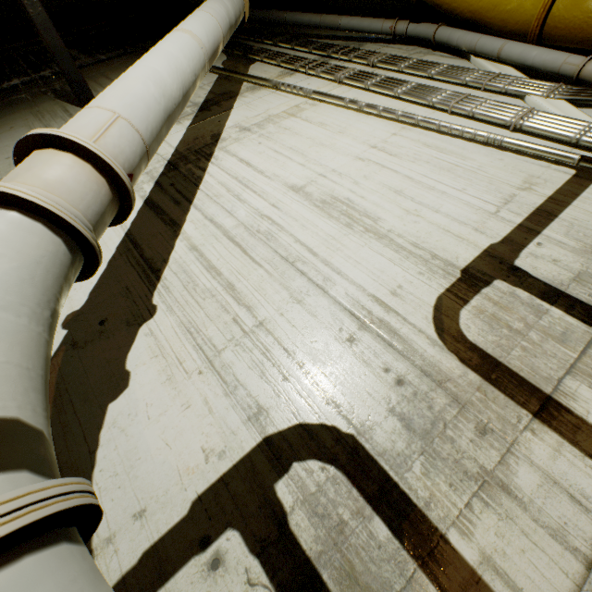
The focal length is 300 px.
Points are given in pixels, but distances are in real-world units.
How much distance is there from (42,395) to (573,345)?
2.92 meters

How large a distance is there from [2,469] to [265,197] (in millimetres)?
3019

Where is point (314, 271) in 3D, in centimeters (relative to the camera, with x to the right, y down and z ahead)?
(17, -21, 259)

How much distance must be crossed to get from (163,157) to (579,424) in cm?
509

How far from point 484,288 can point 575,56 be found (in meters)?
4.18

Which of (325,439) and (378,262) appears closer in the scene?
(325,439)

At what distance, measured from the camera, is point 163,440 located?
1.85 metres

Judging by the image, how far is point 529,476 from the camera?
1549mm

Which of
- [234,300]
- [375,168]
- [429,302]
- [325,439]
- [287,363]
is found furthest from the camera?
[375,168]

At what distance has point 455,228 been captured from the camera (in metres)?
2.73

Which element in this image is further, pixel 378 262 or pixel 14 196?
pixel 378 262

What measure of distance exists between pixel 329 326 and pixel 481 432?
112 centimetres

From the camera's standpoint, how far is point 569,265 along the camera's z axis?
92.2 inches

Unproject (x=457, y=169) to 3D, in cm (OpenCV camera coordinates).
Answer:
(180, -141, 329)

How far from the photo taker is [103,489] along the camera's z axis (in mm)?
1719

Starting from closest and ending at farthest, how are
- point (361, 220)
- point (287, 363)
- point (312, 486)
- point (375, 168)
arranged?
point (312, 486) → point (287, 363) → point (361, 220) → point (375, 168)

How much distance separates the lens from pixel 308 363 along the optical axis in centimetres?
206

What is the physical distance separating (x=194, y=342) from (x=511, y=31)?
22.9 feet

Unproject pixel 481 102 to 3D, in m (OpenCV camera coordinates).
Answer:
(2.46, -2.57, 3.92)

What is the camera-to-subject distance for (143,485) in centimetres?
171

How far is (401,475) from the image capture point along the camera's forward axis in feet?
5.28

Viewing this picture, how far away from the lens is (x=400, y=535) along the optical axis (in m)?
1.46

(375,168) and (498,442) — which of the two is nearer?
(498,442)
